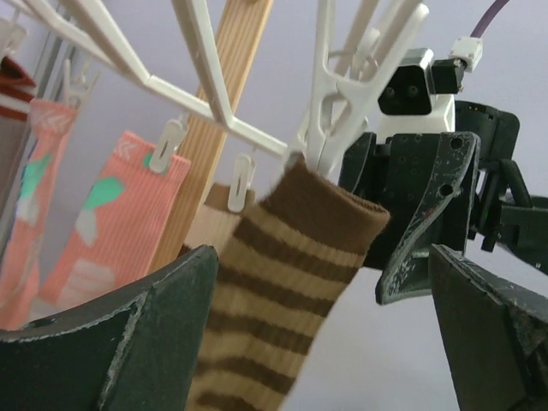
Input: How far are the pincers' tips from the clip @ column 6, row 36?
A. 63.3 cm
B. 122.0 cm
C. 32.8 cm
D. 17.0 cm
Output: C
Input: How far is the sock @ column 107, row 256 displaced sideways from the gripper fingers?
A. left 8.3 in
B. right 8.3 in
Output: A
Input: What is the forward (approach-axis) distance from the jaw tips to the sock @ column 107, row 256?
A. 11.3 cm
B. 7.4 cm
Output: A
